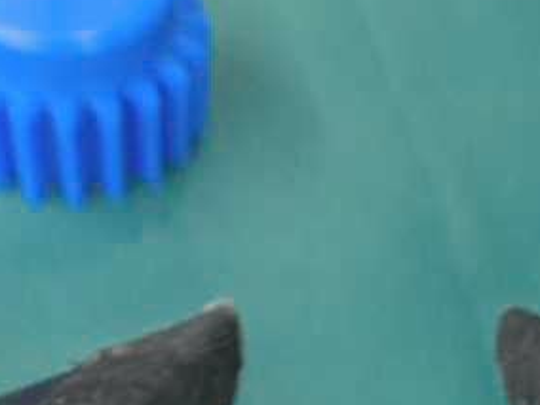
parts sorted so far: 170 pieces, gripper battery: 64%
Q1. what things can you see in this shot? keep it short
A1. a blue gear, a green surface and two dark gripper fingertips

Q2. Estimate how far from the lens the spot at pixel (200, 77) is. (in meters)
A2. About 0.292 m

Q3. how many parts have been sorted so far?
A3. 170 pieces

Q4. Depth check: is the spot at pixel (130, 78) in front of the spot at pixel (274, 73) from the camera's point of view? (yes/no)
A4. Yes

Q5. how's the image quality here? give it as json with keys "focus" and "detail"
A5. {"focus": "blurry", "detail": "low"}

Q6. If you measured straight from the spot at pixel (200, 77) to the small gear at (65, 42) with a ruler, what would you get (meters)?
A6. About 0.039 m

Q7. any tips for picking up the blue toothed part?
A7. grip it gently across opposite sides and keep it level so the teeth don't catch on anything.

